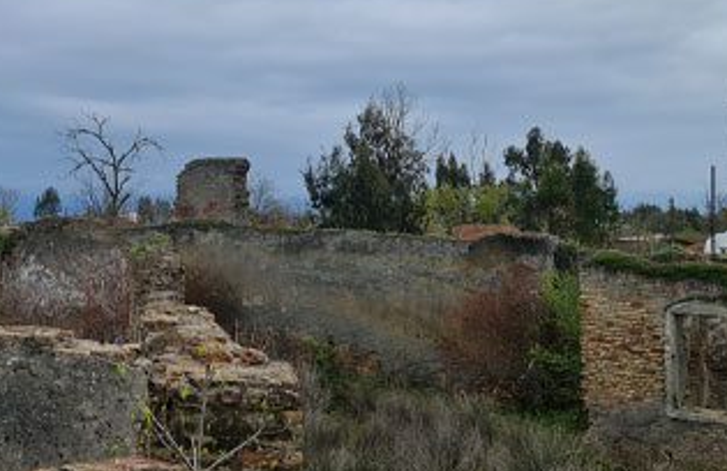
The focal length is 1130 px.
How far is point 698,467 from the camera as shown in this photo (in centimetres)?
1628

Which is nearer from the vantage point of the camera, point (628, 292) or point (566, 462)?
point (566, 462)

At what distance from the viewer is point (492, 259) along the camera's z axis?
69.6ft

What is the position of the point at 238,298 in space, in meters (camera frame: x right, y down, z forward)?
(-2.43, 1.24, 21.93)

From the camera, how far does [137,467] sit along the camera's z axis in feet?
13.9

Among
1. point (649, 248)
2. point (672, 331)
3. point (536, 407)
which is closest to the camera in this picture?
point (672, 331)

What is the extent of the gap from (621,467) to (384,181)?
23.6 m

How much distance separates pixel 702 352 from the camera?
18122 mm

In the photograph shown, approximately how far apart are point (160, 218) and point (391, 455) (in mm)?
13185

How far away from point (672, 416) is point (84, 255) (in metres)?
9.56

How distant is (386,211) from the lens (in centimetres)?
3856

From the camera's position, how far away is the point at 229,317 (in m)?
21.8

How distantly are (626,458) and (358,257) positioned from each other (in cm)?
682

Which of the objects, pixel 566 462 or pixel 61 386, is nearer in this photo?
pixel 61 386

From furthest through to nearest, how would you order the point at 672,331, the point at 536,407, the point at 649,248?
the point at 649,248 > the point at 536,407 > the point at 672,331

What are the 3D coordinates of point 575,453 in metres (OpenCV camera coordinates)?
(2.66, 2.81, 15.25)

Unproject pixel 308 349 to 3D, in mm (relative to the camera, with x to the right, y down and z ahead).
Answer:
(-1062, 2148, 21392)

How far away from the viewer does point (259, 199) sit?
39314mm

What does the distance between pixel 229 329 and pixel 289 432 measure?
50.9 ft

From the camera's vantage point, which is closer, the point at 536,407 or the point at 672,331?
the point at 672,331

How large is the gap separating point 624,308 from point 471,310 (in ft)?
13.8

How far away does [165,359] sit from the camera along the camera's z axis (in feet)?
23.1

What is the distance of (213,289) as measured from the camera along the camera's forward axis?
21.8 m
